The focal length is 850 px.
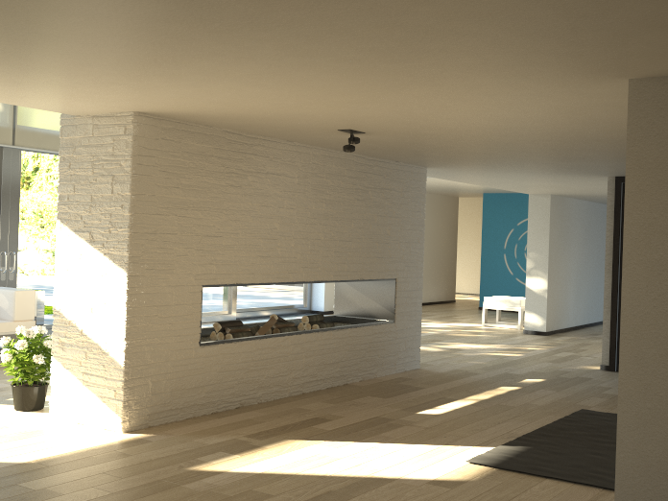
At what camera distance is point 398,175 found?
7.81 m

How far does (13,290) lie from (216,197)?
9.98 feet

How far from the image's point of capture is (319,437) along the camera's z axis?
526cm

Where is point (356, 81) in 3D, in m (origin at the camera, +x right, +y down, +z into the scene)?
(0.10, -0.78, 3.91)

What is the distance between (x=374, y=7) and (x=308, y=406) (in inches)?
159

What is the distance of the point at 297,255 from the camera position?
21.6ft

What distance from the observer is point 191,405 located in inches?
224

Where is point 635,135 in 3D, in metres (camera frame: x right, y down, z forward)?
(1.29, -0.49, 3.60)

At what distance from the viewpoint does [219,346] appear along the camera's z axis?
589cm

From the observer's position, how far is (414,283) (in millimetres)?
8114

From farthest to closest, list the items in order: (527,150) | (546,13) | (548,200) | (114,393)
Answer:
(548,200)
(527,150)
(114,393)
(546,13)

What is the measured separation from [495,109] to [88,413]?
310 cm

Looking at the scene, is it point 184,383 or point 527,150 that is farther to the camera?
point 527,150

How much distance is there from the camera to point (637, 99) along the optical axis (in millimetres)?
3591

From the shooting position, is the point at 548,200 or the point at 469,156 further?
the point at 548,200

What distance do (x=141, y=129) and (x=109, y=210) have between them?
0.54 metres

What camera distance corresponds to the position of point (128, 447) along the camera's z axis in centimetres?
486

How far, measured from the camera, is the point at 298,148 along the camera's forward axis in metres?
6.54

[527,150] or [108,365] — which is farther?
[527,150]

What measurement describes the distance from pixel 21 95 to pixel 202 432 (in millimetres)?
2255

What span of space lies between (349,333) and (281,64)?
393 cm

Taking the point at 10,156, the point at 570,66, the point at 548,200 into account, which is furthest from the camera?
the point at 548,200

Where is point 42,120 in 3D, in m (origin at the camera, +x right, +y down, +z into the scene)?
(-3.19, -1.42, 9.36)
